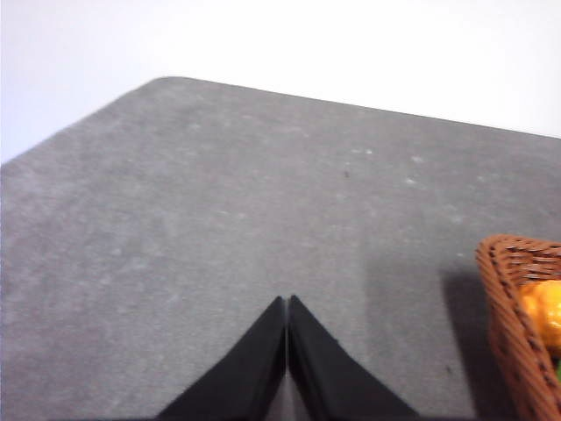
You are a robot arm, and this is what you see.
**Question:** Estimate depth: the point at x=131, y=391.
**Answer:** About 22.4 centimeters.

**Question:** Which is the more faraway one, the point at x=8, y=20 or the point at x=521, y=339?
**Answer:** The point at x=8, y=20.

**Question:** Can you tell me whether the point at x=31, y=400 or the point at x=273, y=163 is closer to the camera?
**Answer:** The point at x=31, y=400.

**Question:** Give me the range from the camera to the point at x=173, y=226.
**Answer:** About 35.5 centimeters.

